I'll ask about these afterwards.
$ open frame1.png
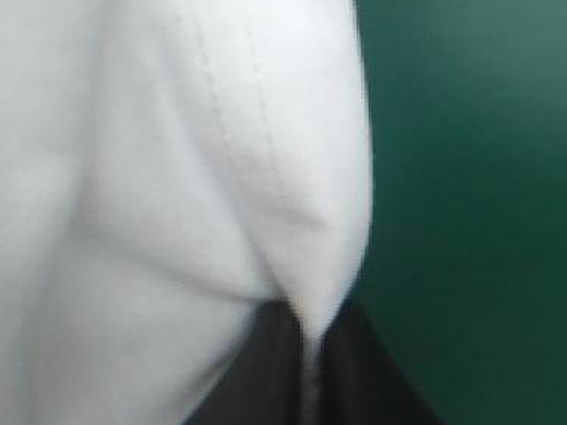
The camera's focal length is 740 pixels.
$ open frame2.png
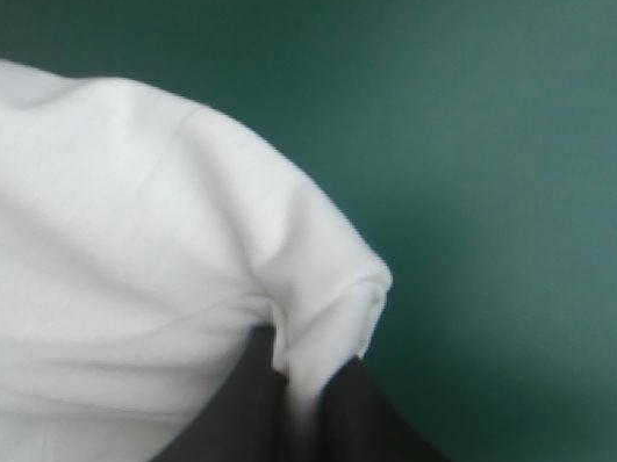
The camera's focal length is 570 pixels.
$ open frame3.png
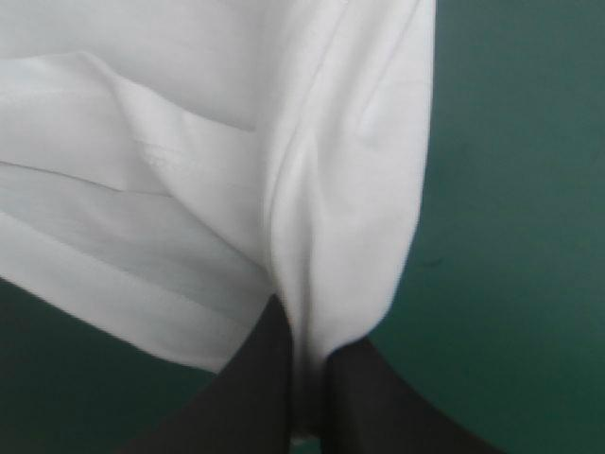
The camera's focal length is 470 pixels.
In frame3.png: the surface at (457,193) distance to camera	18 cm
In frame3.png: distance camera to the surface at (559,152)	17 cm
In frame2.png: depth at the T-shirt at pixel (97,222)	12 cm
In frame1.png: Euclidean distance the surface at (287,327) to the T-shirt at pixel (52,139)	4 cm
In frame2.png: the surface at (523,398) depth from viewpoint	12 cm
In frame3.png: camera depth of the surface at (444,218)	18 cm
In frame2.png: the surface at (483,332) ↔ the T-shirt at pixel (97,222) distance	9 cm
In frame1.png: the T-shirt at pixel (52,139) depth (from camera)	11 cm
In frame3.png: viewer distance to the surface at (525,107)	17 cm
